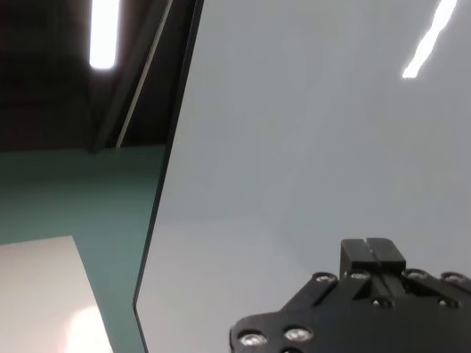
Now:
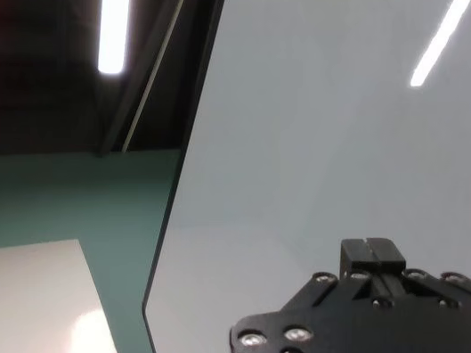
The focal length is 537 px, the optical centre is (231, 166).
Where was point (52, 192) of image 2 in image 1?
[46, 189]
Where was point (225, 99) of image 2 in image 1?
[209, 89]
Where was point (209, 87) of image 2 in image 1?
[193, 78]
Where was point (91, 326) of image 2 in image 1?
[86, 324]
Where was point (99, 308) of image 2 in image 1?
[93, 305]
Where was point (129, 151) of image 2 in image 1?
[123, 147]
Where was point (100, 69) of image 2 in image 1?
[91, 65]
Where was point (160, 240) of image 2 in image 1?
[149, 234]
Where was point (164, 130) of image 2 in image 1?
[158, 125]
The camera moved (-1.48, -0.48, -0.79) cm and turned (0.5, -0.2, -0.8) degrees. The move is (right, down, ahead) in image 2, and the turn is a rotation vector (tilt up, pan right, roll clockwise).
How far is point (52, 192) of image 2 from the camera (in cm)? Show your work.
In image 1: (46, 189)
Lens distortion: small
Without the rotation = (46, 189) rotated by (-0.5, 0.2, 0.8) degrees = (48, 191)
Shift in x = 48 - 52 = -4 px, too small to triangulate
Depth ≈ 221.4 cm
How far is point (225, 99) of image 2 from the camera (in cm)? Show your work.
In image 1: (209, 89)
Lens distortion: small
Without the rotation = (209, 89) rotated by (-0.5, 0.2, 0.8) degrees = (212, 94)
Shift in x = 212 - 225 = -13 px
Pixels from centre = 212 - 231 = -19 px
Depth = (focal length * move right - pixels from centre * move ahead) / shift = (537 * (-1.48) - (-19) * (-0.79)) / (-13) = (-794.76 - 15.01) / (-13) = -809.77 / (-13) = 62.3 cm
